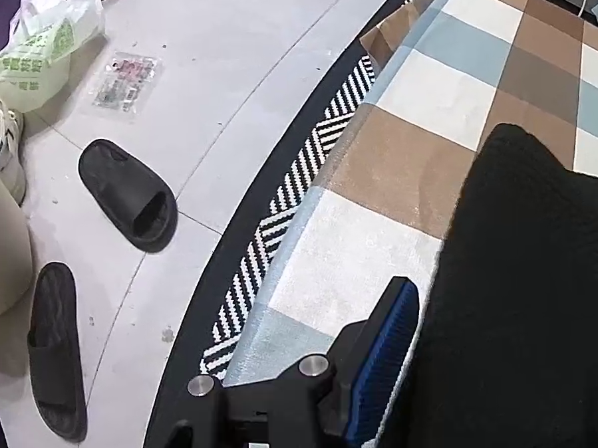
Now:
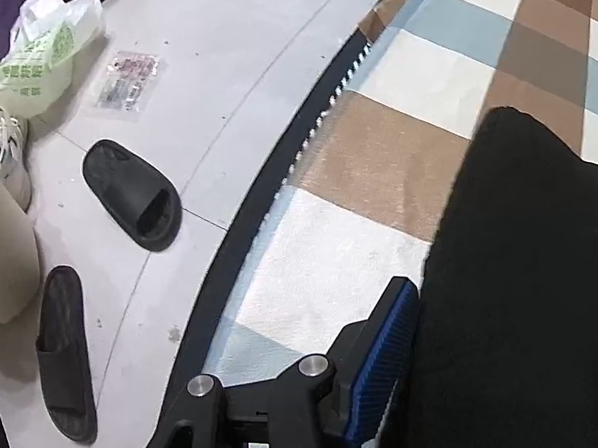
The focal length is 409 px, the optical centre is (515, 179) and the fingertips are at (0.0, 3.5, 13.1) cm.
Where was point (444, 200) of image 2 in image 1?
[453, 203]
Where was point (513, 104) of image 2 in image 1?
[514, 121]
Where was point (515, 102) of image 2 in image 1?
[515, 119]
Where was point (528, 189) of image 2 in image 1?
[528, 194]
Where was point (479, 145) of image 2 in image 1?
[484, 157]
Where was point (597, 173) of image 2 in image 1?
[590, 183]
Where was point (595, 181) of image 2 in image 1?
[589, 191]
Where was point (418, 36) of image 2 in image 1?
[428, 56]
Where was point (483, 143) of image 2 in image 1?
[488, 156]
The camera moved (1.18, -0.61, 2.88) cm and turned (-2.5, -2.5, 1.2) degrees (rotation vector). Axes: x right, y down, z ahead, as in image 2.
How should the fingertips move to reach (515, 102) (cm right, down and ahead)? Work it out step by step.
Match in image 1: (515, 119)
Lens distortion: small
With the camera's turn undone = (515, 119) rotated by (2.5, 2.5, -1.2) degrees = (531, 100)
Disparity in x = 531 − 515 = 16 px
Pixels from centre = 531 − 515 = 16 px
Depth = (focal length × move right − pixels from centre × move ahead) / disparity = (409 × 1.18 − 16 × 2.88) / 16 = (482.62 − 46.08) / 16 = 436.54 / 16 = 27.3 cm
Right of the camera ≈ 0.0 cm
Down from the camera ≈ -5.3 cm
Offset = (right, down, depth) − fingertips = (0.0, -5.3, 27.3) − (0.0, 3.5, 13.1) = (0.0, -8.8, 14.2) cm
Between the fingers? no
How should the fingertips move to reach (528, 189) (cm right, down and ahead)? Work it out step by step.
Match in image 1: (528, 194)
Lens distortion: small
With the camera's turn undone = (528, 194) rotated by (2.5, 2.5, -1.2) degrees = (546, 176)
Disparity in x = 546 − 528 = 18 px
Pixels from centre = 546 − 515 = 31 px
Depth = (focal length × move right − pixels from centre × move ahead) / disparity = (409 × 1.18 − 31 × 2.88) / 18 = (482.62 − 89.28) / 18 = 393.34 / 18 = 21.9 cm
Right of the camera = (x − centre x) × depth / focal length = (528 − 515) × 21.9 / 409 = 0.7 cm
Down from the camera = (y − centre y) × depth / focal length = (189 − 179) × 21.9 / 409 = 0.5 cm
Offset = (right, down, depth) − fingertips = (0.7, 0.5, 21.9) − (0.0, 3.5, 13.1) = (0.7, -3.0, 8.8) cm
Between the fingers? no
